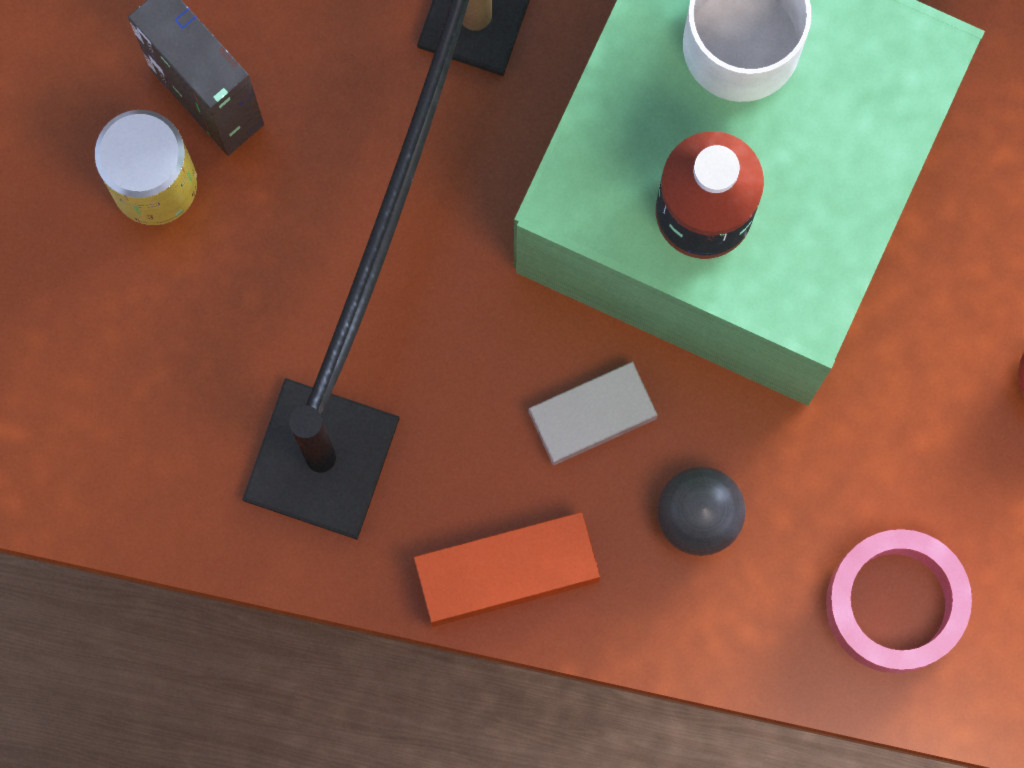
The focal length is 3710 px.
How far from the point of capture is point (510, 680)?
360.1 centimetres

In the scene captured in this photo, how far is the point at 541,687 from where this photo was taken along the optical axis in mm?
3600

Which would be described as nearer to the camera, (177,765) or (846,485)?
(846,485)

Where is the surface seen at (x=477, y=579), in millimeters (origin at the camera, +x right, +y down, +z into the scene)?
(-26, 145, 2760)

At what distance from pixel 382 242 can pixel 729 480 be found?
317 millimetres

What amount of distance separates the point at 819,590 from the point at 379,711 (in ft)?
2.900

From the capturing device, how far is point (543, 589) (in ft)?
9.053

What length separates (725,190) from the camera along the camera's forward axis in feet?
8.166

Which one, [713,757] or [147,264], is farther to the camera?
[713,757]

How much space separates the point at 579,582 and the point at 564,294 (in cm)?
22.8

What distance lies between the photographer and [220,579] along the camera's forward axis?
280.6 centimetres

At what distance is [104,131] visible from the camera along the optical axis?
2730 mm

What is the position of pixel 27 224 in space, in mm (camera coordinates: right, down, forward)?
(-371, -122, 2843)

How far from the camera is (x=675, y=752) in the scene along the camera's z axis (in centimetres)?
359.2

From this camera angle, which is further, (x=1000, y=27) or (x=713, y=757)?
(x=713, y=757)

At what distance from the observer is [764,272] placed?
2.632m

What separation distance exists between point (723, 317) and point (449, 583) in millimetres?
307
